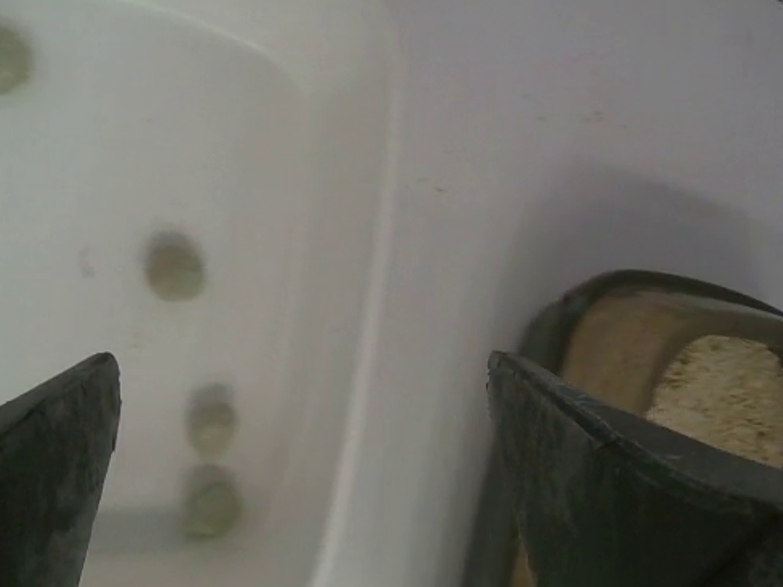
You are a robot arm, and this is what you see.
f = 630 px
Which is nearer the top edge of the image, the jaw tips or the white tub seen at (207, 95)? The white tub seen at (207, 95).
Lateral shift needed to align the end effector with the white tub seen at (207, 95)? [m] Left 0.06m.
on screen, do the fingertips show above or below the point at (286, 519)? Above.
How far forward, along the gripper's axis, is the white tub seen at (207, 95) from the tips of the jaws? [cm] About 24cm.
